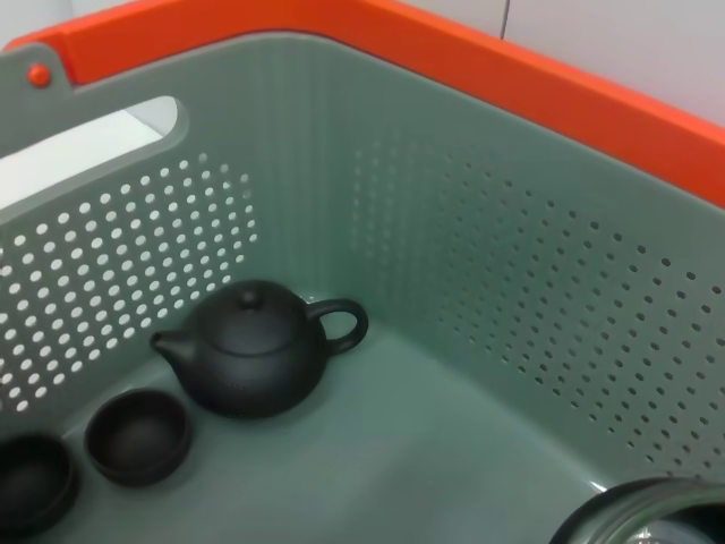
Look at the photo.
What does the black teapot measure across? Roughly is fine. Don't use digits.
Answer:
nine centimetres
